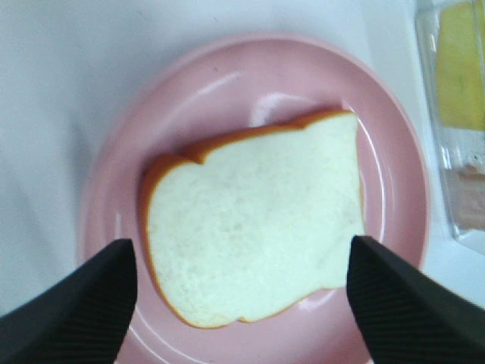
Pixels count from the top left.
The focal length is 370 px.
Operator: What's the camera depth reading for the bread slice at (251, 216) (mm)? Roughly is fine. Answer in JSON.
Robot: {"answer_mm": 196}
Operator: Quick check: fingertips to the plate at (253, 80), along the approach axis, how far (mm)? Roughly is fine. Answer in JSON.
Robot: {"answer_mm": 106}
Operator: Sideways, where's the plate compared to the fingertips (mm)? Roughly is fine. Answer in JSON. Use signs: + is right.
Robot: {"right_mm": 8}
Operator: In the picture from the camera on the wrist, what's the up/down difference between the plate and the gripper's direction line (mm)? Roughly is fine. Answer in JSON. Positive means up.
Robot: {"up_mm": 44}
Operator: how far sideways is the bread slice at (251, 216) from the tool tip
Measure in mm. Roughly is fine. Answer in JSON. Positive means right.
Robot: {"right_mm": 7}
